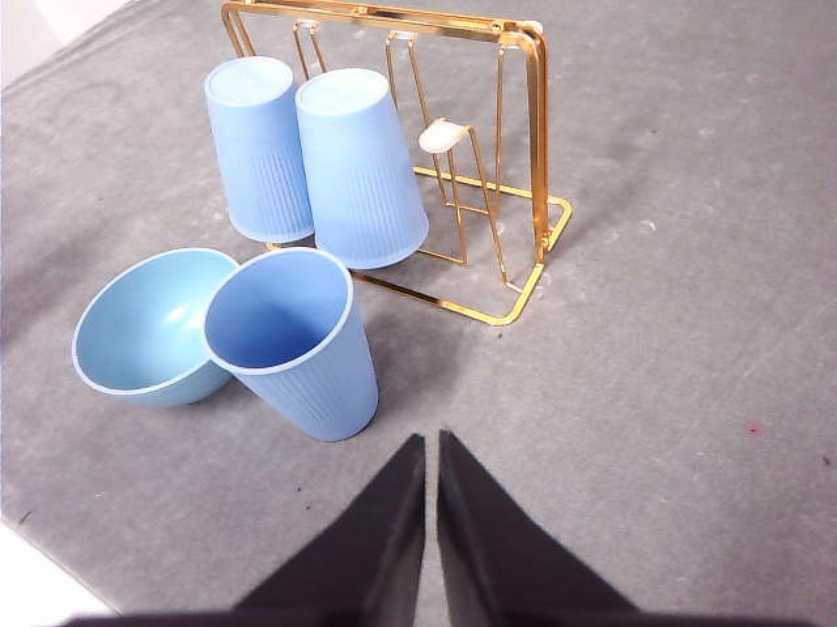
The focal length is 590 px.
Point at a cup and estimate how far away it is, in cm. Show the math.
Position in the image: (283, 325)
Edge pixels: (264, 255), (309, 433)
Size in the image = √((309 − 264)² + (433 − 255)²) = 184 px
True size ≈ 10.9 cm
Depth = focal length × true size / size in the image = 590 × 10.9 / 184 = 35.0 cm
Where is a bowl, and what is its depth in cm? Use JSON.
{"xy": [140, 353], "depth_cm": 42.5}
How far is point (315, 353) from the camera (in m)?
0.286
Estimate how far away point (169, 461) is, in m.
0.388
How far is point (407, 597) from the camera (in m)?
0.096
